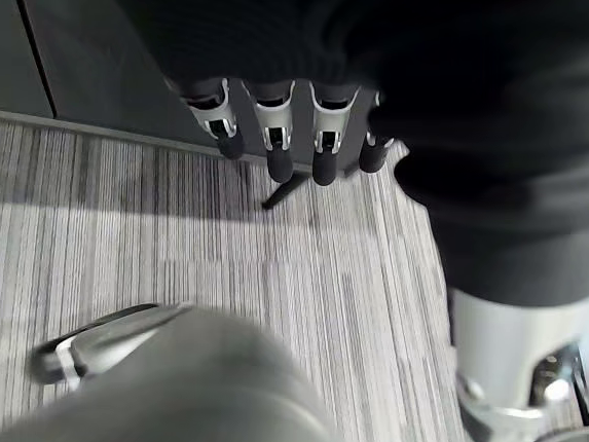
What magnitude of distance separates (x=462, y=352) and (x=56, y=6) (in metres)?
0.363

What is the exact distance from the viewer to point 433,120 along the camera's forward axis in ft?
0.192

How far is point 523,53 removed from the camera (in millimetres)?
46

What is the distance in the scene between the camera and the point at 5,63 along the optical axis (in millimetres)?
312

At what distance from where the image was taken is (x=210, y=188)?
741 millimetres

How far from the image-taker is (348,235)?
0.858 m

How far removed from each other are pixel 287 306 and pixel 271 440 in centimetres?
56.4

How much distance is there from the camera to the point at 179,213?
27.11 inches

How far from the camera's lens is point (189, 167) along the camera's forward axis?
74.1 cm

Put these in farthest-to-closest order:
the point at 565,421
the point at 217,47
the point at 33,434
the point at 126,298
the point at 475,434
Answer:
1. the point at 565,421
2. the point at 126,298
3. the point at 33,434
4. the point at 475,434
5. the point at 217,47

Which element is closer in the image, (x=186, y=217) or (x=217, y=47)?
(x=217, y=47)

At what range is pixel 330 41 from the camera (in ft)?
0.207

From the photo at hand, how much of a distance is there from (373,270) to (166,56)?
82.0 cm

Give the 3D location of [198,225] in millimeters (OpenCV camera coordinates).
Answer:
(-202, 12, 695)

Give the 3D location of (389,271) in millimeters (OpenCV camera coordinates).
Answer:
(261, 142, 864)

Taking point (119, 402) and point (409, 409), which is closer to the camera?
point (119, 402)

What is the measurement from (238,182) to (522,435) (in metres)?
0.738

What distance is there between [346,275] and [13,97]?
67.2 centimetres

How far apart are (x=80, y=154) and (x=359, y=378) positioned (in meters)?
0.742

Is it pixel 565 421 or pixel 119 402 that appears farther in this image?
pixel 565 421

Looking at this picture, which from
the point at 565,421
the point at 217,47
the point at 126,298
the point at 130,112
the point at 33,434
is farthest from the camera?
the point at 565,421

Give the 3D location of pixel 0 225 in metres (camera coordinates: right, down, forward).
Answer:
(-0.482, 0.009, 0.556)

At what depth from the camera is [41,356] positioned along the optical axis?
0.499 meters
